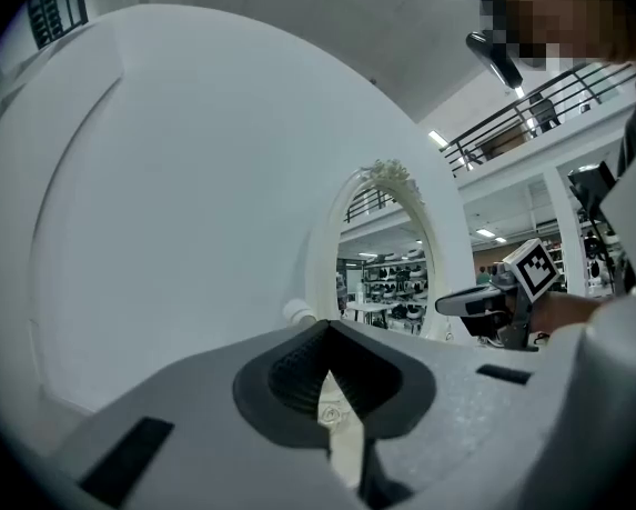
Q: The spot at (185, 137) to the white curved wall panel at (189, 181), how far? Reply in plain English.
A: Best guess: 13.8 cm.
Q: Depth estimate for the white curved wall panel at (189, 181), please. Reply in plain English.
A: Roughly 29.2 cm from the viewpoint.
Q: Estimate how far from the lens the spot at (347, 186) is. Reply in plain English.
A: Estimated at 38.0 cm.
Q: Estimate how far from the lens the spot at (222, 297) is. Reply in plain English.
A: About 29.4 cm.
Q: Which is farther away in this picture, the spot at (291, 151) or the spot at (472, 312)? Reply in plain English.
A: I'd go with the spot at (291, 151).
Q: Camera-to-spot at (185, 137) range? Reply in plain English.
A: Roughly 29.3 cm.
Q: The spot at (472, 312) is how far from the spot at (273, 277)? Reply in plain English.
A: Straight line: 35.1 cm.
Q: Distance, the spot at (222, 297) to the spot at (347, 186)? Reply in plain English.
A: Looks like 36.6 cm.
